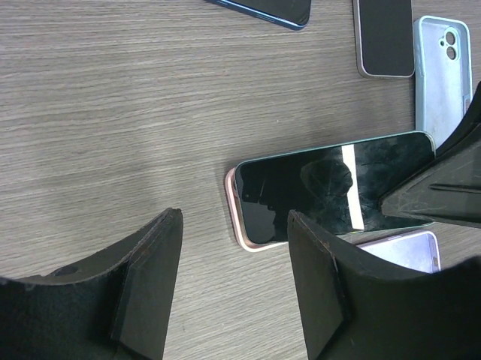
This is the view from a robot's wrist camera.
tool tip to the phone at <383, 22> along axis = 24.0cm.
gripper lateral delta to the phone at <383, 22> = Right by 15.4cm.
